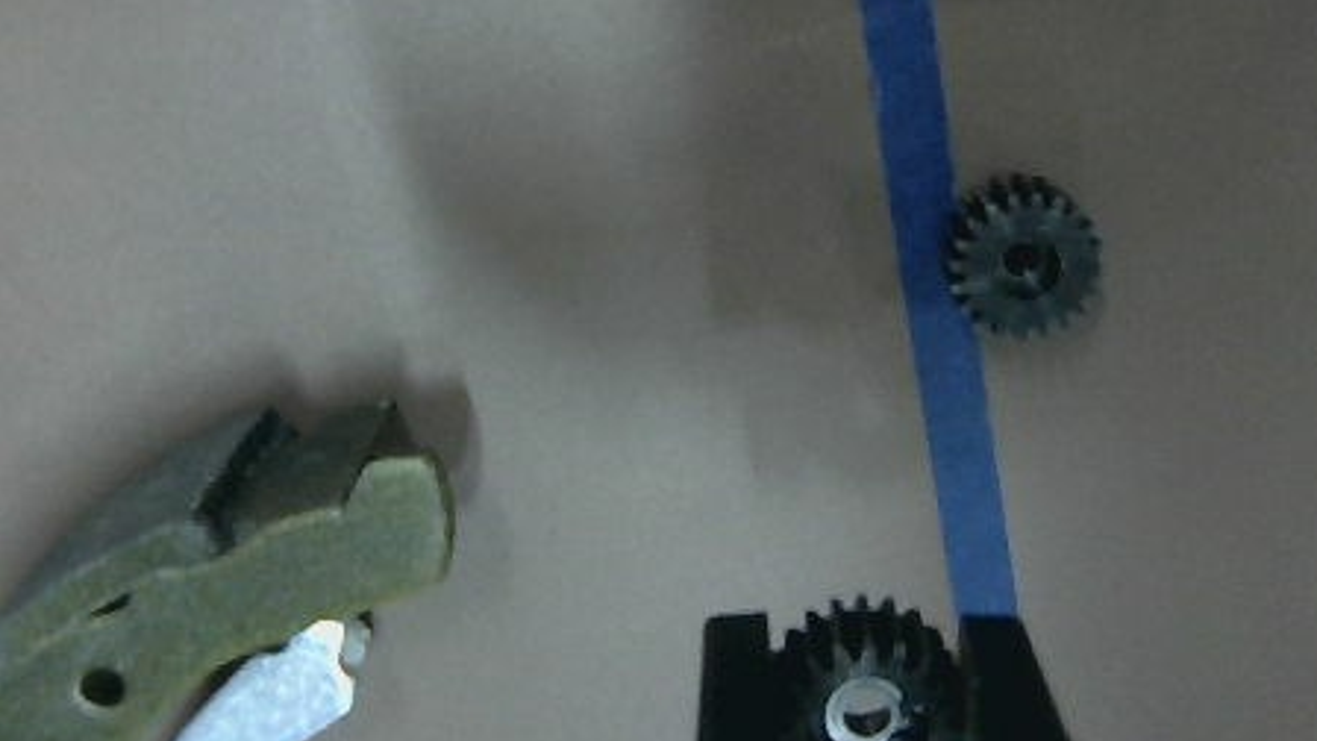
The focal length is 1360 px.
Input: If I'm looking through this camera, how far away is the small dark toothed bearing gear at column 1021, row 248?
Output: Roughly 19.1 cm.
Input: How wide is the small dark toothed bearing gear at column 1021, row 248 where the fingers would close on it?
Output: About 2.0 cm across.
